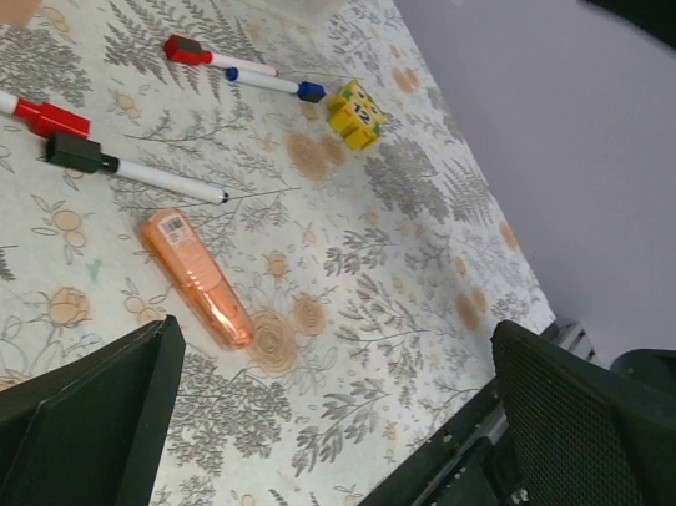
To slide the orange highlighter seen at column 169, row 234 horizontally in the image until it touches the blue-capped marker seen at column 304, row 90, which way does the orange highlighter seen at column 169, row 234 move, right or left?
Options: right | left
right

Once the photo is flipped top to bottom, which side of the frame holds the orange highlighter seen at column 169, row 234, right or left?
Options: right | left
left

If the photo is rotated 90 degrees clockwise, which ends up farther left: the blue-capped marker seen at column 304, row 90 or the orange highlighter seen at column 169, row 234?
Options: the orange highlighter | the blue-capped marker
the orange highlighter

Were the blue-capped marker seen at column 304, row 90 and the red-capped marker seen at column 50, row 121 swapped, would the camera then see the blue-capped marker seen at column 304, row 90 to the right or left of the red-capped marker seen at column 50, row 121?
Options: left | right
left

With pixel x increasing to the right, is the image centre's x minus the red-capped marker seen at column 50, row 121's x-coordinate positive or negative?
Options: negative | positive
positive

